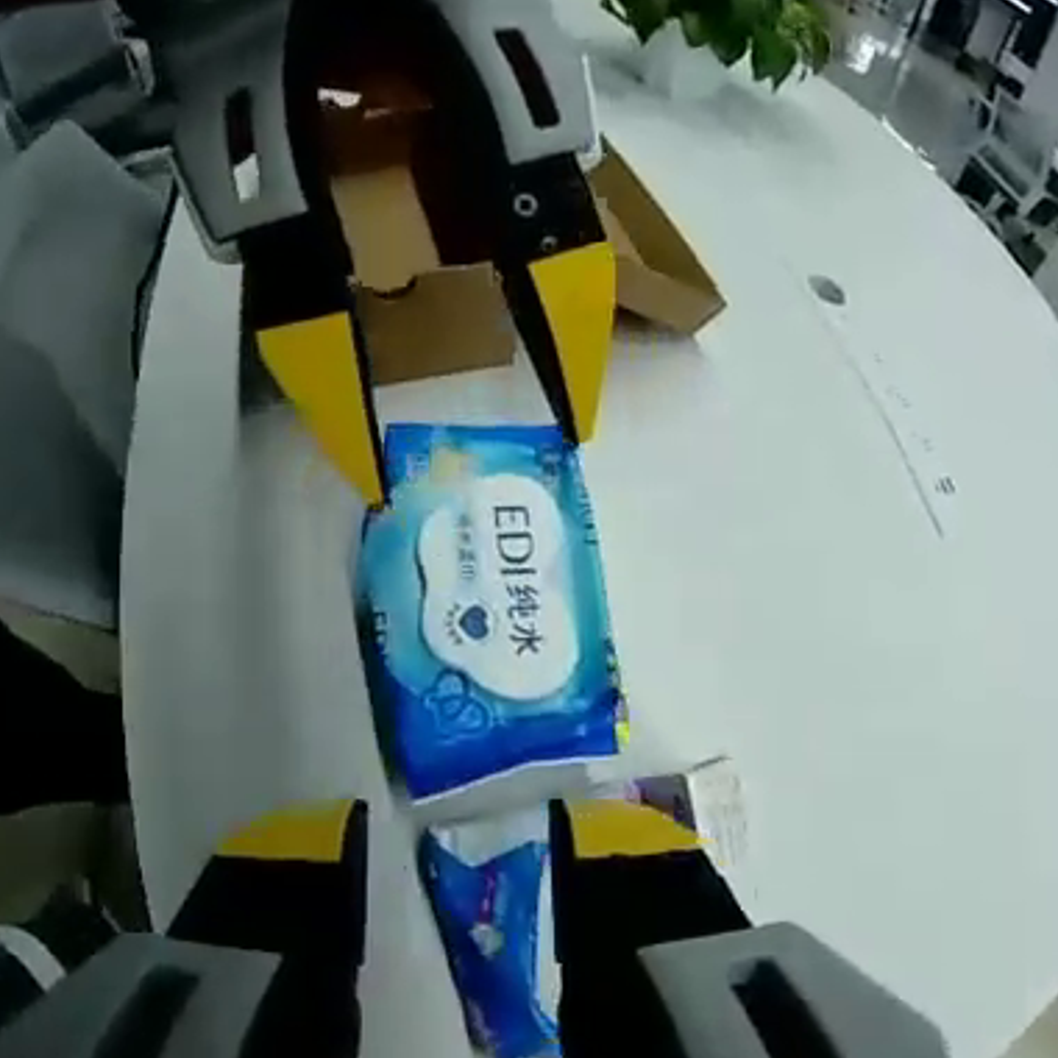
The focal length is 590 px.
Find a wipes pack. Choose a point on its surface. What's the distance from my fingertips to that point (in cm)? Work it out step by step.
Where the fingertips would meet: pixel (502, 782), depth ≈ 12.8 cm
Wipes pack: pixel (480, 566), depth ≈ 27.7 cm
Ahead = object depth - fingertip depth = 27.7 - 12.8 = 14.9 cm
Right of the fingertips ≈ 0.1 cm
Down from the fingertips ≈ -4.5 cm
Total distance = sqrt(ahead^2 + right^2 + down^2) = sqrt(14.9^2 + 0.1^2 + (-4.5)^2) = 15.6 cm
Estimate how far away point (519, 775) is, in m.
0.27
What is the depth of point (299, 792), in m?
0.27
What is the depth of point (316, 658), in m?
0.30
